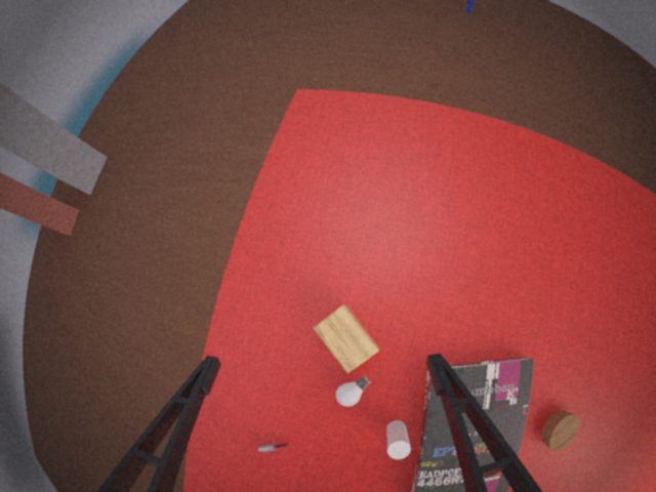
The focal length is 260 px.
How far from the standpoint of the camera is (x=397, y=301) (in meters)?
0.261

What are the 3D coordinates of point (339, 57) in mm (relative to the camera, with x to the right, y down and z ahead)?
(85, -1349, 1547)

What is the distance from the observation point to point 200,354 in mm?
1199

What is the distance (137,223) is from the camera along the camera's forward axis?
1.516m

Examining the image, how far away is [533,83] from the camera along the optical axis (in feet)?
4.039

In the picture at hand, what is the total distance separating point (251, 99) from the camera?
1580mm

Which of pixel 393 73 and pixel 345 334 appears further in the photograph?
pixel 393 73

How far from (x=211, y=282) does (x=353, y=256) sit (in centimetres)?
120.5

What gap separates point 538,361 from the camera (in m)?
0.209

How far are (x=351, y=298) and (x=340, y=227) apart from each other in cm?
8.0

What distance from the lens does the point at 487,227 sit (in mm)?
260

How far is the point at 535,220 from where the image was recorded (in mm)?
248

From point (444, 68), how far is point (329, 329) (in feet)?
6.194

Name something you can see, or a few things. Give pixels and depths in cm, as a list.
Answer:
- block (346, 338): 23.3 cm
- cylinder (398, 440): 18.3 cm
- plug (272, 447): 23.4 cm
- book (499, 403): 19.5 cm
- bulb (352, 391): 22.7 cm

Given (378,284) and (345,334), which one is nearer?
(345,334)

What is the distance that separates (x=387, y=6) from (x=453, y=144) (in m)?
2.556

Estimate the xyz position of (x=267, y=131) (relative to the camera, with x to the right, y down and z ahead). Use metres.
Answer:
(-0.372, -0.696, 1.467)

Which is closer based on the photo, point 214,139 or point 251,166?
point 251,166
